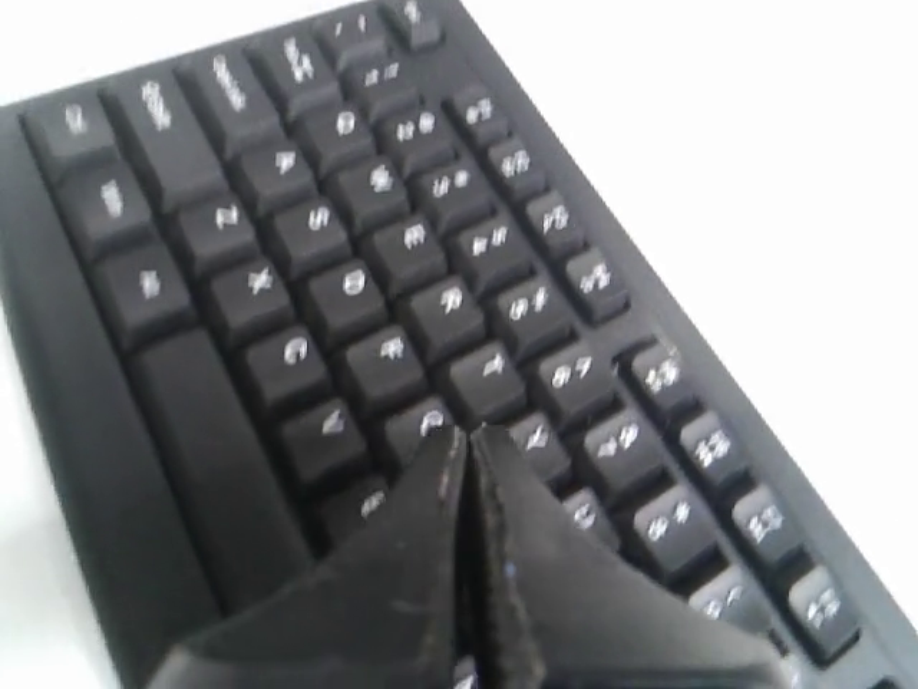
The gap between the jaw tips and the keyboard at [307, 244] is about 79 millimeters.
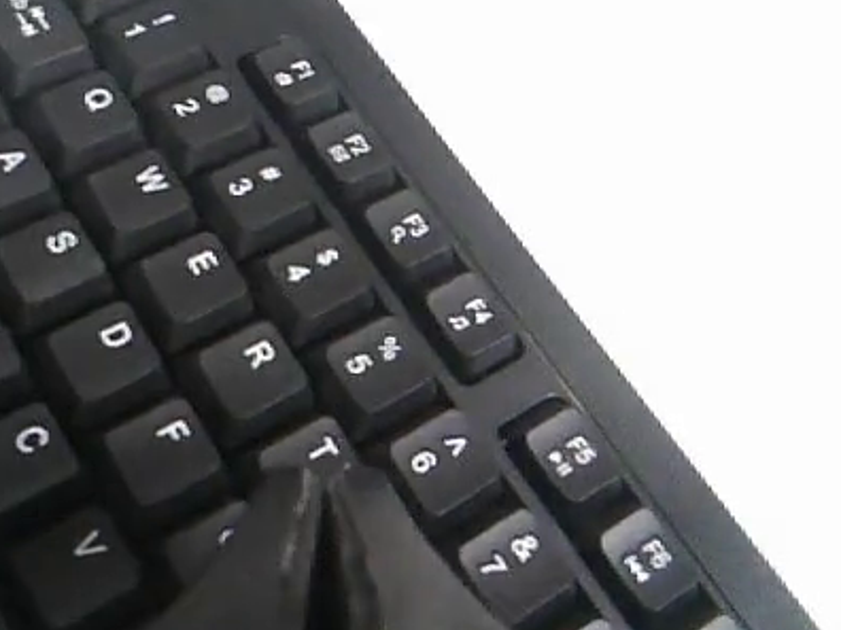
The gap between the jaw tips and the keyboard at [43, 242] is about 83 millimeters.
